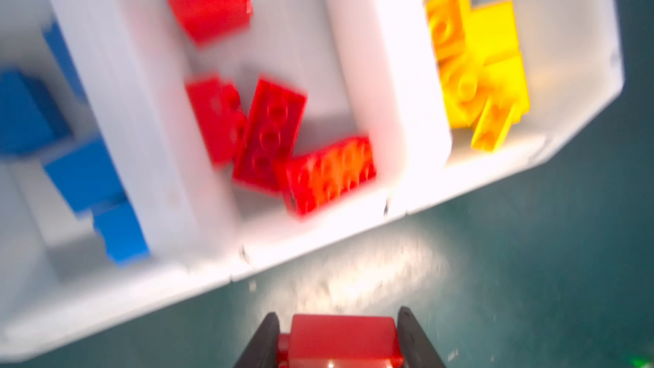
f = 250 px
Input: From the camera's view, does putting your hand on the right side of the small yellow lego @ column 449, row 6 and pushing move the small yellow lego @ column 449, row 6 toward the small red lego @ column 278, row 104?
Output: yes
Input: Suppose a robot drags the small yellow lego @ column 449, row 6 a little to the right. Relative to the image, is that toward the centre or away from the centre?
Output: away from the centre
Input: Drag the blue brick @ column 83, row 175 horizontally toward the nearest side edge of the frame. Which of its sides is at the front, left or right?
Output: left
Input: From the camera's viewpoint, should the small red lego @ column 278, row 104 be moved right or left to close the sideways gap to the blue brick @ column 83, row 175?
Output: left
